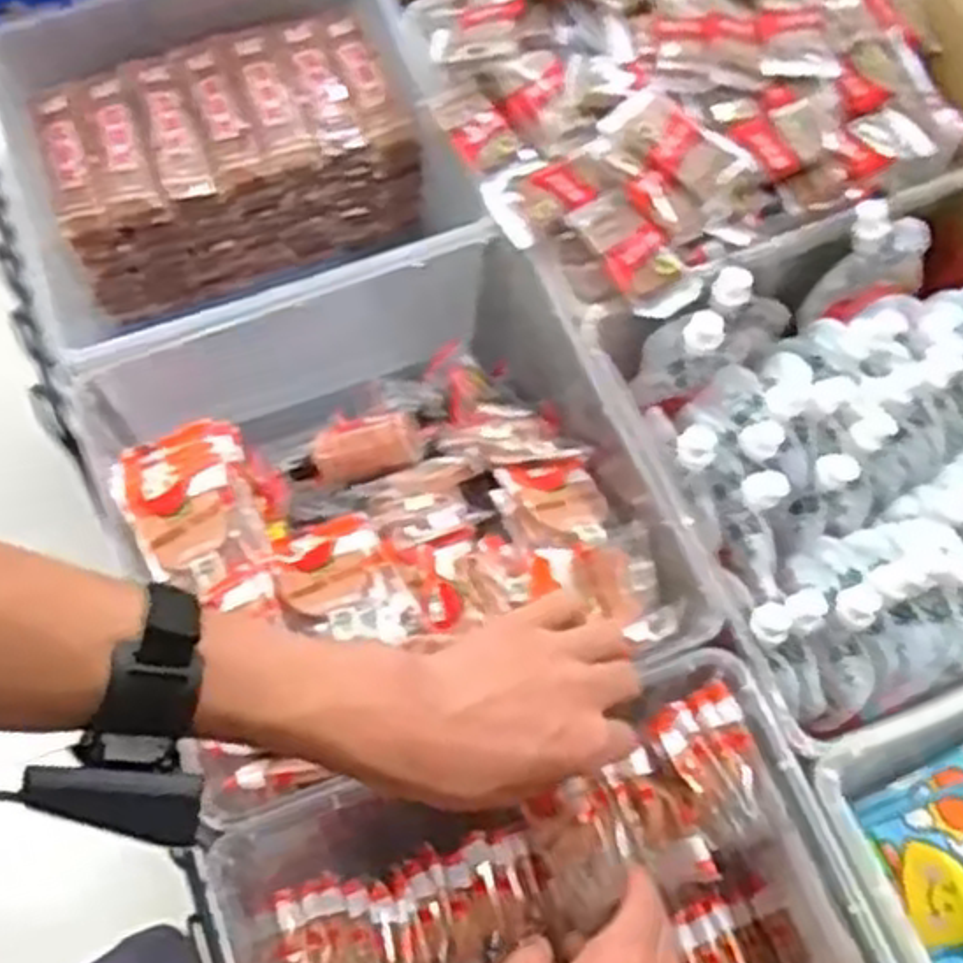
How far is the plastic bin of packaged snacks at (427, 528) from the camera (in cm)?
72.1
